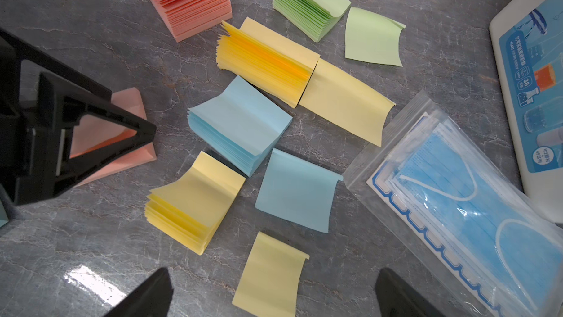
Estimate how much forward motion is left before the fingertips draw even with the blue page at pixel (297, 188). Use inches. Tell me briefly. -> 5.0 inches more.
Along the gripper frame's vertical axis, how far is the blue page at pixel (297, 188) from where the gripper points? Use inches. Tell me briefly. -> It's 1.5 inches down in the gripper's frame.
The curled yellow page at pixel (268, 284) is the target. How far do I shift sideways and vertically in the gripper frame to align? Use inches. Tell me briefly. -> The gripper should go 0.2 inches left and 3.6 inches down.
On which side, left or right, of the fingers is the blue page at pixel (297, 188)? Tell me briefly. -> For the blue page at pixel (297, 188), it's right.
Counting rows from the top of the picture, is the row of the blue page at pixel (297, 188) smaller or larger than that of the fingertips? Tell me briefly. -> The row number is smaller for the blue page at pixel (297, 188).
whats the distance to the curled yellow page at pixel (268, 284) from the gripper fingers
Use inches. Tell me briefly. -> approx 4.4 inches
